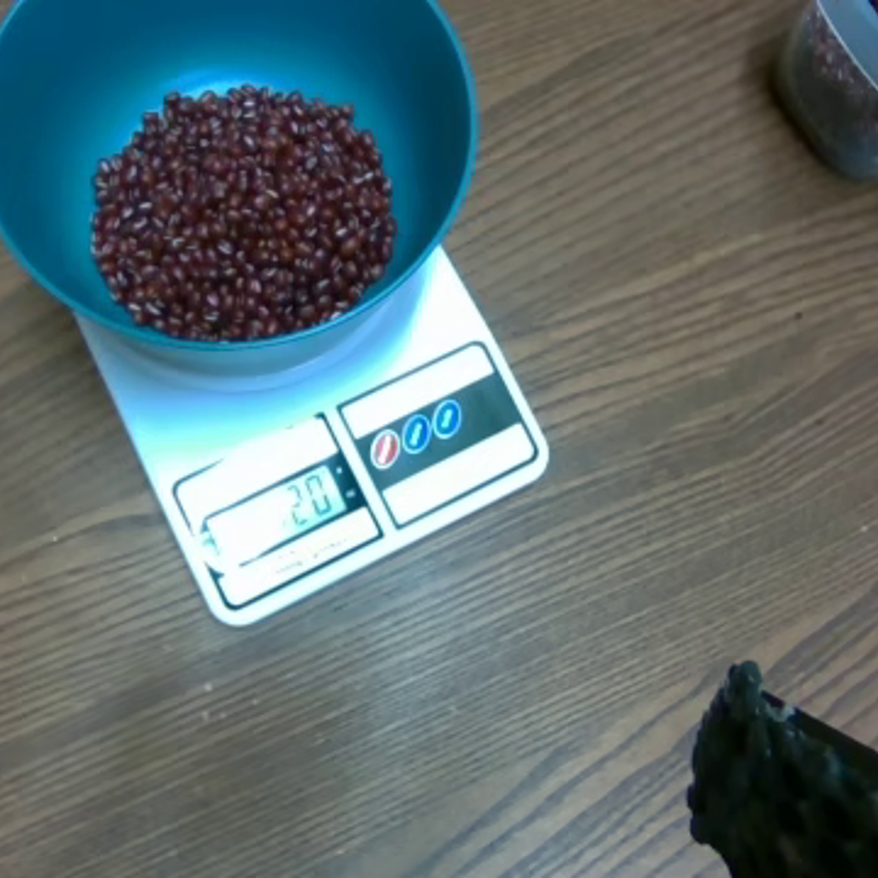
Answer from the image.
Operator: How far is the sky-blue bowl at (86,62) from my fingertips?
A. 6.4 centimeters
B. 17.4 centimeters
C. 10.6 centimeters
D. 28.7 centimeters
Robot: D.
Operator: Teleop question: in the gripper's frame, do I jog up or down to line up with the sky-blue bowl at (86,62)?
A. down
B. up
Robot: B.
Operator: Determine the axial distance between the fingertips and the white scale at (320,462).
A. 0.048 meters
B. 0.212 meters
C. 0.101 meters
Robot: B.
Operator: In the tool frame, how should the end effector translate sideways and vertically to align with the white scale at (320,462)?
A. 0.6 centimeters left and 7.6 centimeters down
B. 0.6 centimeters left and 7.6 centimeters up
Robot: A.
